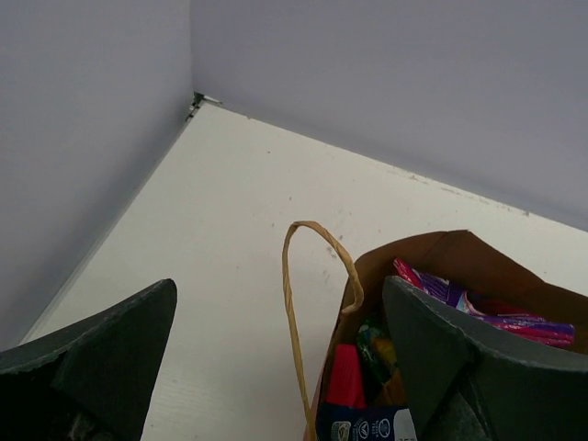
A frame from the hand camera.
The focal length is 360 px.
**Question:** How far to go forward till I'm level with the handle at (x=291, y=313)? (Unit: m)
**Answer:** 0.143 m

